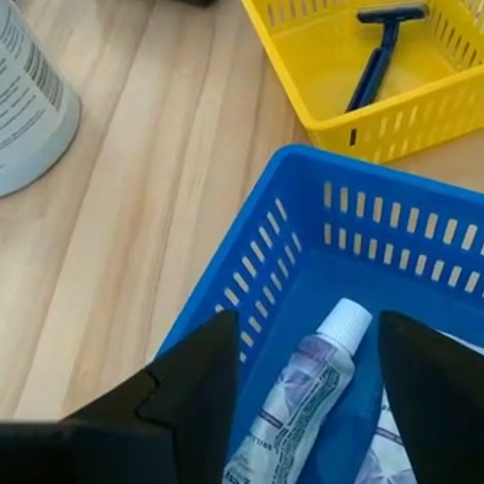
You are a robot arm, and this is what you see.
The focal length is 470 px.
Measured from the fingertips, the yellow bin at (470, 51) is 8.0 in away.
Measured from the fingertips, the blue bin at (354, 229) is 3.9 in away.
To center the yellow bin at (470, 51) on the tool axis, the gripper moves 3.7 in to the right and 2.8 in up.
